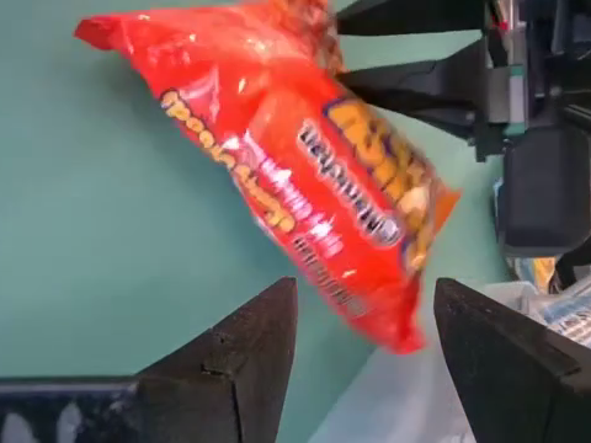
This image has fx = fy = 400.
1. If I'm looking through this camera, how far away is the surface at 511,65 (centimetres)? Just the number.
13.9
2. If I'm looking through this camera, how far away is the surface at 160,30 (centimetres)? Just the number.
12.1
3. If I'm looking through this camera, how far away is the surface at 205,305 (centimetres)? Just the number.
15.1
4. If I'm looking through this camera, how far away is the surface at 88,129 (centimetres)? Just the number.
13.3
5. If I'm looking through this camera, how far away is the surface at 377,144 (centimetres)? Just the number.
13.9
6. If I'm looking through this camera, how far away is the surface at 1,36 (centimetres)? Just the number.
12.1
